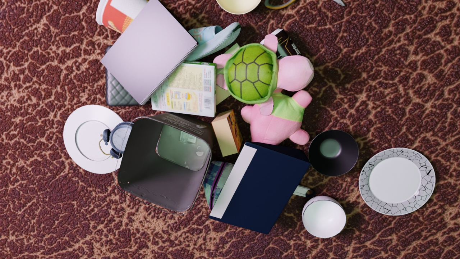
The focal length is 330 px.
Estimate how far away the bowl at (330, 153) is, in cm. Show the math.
Opposite edges: (307, 153), (358, 153)
True size ≈ 13.3 cm
Size in the image = 358 - 307 = 51 px
Distance from the camera = focal length * true size / size in the image = 330 * 13.3 / 51 = 86.1 cm
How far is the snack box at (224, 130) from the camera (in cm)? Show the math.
Opposite edges: (221, 112), (234, 154)
True size ≈ 11.1 cm
Size in the image = sqrt((234 - 221)^2 + (154 - 112)^2) = 44 px
Distance from the camera = focal length * true size / size in the image = 330 * 11.1 / 44 = 83.2 cm
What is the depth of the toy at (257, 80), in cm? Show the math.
Opposite edges: (213, 61), (313, 75)
True size ≈ 23.3 cm
Size in the image = sqrt((313 - 213)^2 + (75 - 61)^2) = 101 px
Distance from the camera = focal length * true size / size in the image = 330 * 23.3 / 101 = 76.1 cm
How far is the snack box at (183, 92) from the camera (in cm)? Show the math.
Opposite edges: (150, 98), (215, 98)
True size ≈ 16.0 cm
Size in the image = 215 - 150 = 65 px
Distance from the camera = focal length * true size / size in the image = 330 * 16.0 / 65 = 81.2 cm
